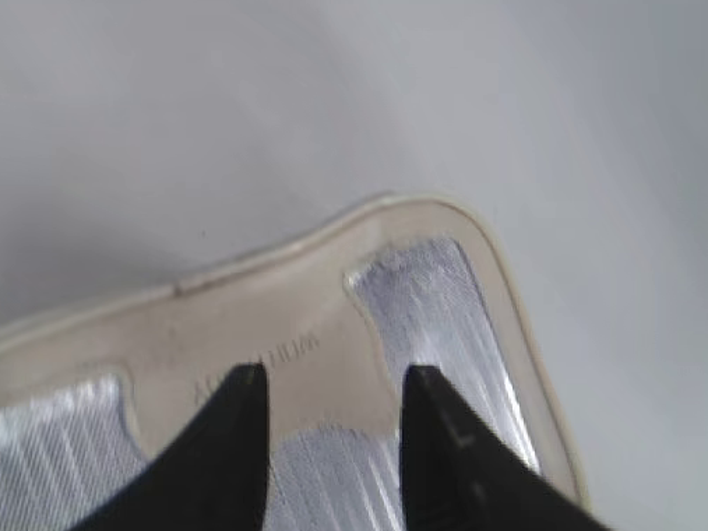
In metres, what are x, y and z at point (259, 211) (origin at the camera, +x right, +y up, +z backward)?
(-0.051, 0.029, -0.368)

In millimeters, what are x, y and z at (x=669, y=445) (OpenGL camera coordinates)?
(193, -110, -443)

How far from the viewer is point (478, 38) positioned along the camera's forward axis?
466 millimetres

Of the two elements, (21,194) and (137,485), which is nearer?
(137,485)

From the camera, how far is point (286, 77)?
0.396 m

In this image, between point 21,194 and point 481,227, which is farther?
point 481,227

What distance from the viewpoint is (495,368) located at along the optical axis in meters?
0.406

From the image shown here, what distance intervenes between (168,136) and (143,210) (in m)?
0.044

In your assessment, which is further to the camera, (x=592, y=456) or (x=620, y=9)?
(x=620, y=9)

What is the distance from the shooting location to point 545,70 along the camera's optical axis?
0.484 metres

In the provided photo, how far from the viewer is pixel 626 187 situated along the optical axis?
48.8 cm

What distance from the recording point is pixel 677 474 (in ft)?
1.444

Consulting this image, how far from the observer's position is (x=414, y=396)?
10.8cm

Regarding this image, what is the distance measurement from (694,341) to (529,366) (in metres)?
0.137

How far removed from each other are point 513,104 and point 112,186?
0.883 feet

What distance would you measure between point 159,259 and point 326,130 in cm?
12.5

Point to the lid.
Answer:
(252, 320)

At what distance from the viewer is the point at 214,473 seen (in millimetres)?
83
